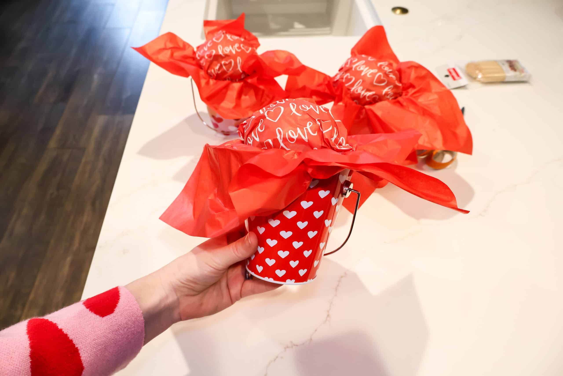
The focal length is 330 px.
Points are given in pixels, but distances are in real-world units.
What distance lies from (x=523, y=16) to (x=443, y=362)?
3.56 feet

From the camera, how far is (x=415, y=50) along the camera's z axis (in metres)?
0.89

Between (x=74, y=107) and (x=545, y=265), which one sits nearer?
(x=545, y=265)

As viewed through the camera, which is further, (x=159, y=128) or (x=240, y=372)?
(x=159, y=128)

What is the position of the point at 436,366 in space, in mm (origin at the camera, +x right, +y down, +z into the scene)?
(203, 233, 432)

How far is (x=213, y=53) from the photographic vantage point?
0.56 meters

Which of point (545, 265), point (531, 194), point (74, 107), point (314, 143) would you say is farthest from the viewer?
point (74, 107)

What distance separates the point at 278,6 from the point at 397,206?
0.98 m

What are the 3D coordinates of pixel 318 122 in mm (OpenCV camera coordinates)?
(41, -72, 361)

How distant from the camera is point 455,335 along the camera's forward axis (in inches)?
17.9

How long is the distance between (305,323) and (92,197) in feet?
3.57

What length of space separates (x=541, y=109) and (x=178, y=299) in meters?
0.86

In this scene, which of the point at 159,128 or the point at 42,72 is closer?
the point at 159,128

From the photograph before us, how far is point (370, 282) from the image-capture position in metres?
0.50

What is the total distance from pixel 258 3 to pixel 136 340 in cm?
121

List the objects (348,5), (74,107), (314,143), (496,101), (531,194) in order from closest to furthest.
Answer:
(314,143)
(531,194)
(496,101)
(348,5)
(74,107)

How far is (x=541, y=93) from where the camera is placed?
0.79 m

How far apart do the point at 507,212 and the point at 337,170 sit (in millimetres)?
422

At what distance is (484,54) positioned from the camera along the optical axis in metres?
0.89

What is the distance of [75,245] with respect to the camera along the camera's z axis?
1126mm

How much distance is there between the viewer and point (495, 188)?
0.62m

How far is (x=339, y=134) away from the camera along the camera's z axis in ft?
1.25

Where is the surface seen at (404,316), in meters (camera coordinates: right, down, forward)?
(0.18, 0.18, 0.47)
